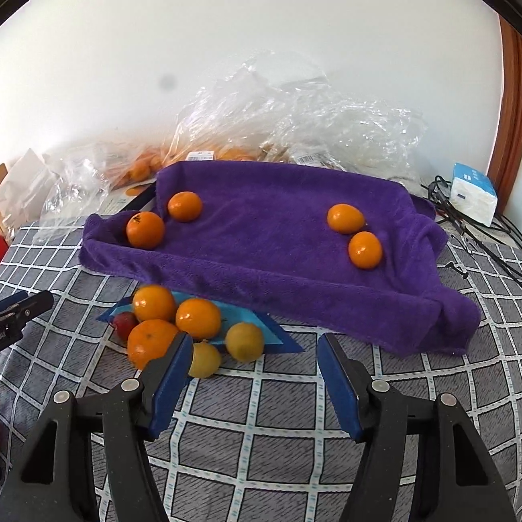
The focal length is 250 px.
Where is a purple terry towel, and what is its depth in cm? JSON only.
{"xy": [262, 249], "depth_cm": 23.8}
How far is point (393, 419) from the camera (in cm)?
4.9
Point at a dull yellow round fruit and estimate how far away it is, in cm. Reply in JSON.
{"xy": [244, 337], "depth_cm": 15.5}
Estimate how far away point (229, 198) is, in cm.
31.1
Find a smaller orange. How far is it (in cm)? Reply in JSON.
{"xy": [184, 205], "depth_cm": 26.4}
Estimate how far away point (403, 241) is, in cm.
22.1
